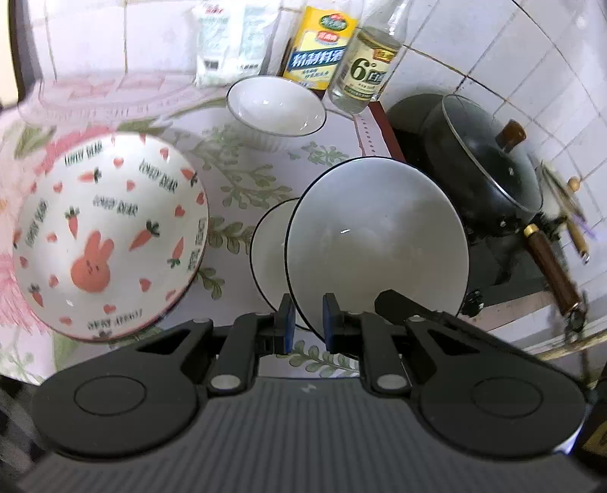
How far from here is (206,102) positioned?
1.168 feet

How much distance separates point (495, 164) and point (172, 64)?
1.710 feet

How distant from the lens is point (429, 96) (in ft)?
1.615

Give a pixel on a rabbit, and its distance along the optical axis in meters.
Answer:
(91, 270), 0.197 meters

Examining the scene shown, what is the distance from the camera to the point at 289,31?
0.345 metres

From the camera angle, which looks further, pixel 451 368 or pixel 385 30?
pixel 385 30

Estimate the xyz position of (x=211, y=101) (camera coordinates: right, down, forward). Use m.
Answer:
(-0.138, -0.192, 0.360)

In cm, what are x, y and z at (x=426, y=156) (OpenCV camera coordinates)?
(18.7, -12.2, 40.1)

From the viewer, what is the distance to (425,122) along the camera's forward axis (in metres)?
0.419

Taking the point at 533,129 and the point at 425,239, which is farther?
the point at 533,129

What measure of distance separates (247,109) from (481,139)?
1.125 feet

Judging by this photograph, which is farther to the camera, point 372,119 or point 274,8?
point 372,119

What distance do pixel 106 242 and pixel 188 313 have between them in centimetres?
10.2

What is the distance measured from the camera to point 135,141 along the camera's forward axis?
0.241 meters

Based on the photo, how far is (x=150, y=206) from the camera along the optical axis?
242 millimetres

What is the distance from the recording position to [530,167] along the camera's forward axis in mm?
385

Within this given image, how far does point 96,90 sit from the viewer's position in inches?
12.16

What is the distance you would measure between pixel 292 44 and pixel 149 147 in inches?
9.58
